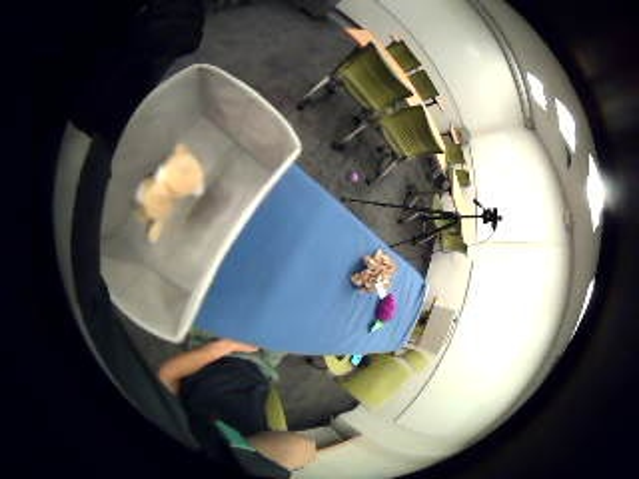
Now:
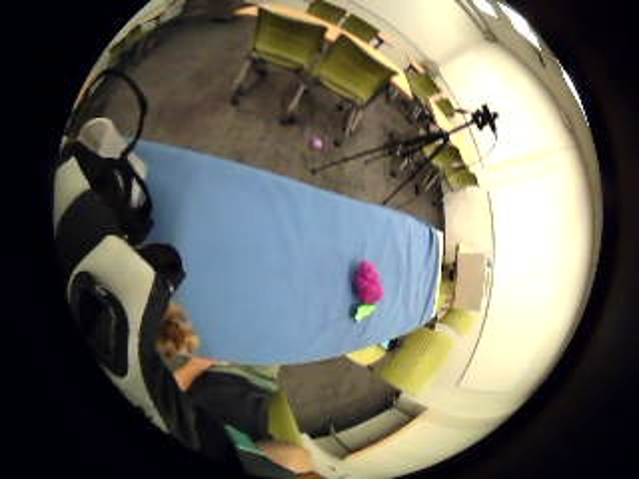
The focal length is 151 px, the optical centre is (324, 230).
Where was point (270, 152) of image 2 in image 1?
[316, 169]
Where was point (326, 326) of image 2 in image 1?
[347, 336]
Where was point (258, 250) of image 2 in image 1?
[333, 280]
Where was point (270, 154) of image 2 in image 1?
[315, 171]
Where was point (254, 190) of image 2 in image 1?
[343, 238]
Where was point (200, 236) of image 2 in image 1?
[302, 261]
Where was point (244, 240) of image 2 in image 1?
[328, 271]
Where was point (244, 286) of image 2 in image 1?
[317, 301]
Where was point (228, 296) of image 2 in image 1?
[304, 306]
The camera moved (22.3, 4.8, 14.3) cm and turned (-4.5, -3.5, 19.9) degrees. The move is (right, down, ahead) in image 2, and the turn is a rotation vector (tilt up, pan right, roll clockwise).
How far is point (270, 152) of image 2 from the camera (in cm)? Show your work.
Match in image 1: (316, 169)
Lens distortion: too large to triangulate
Estimated depth ≈ 106.5 cm
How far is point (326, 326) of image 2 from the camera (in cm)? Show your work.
Match in image 1: (347, 336)
Lens distortion: too large to triangulate
Estimated depth ≈ 33.4 cm
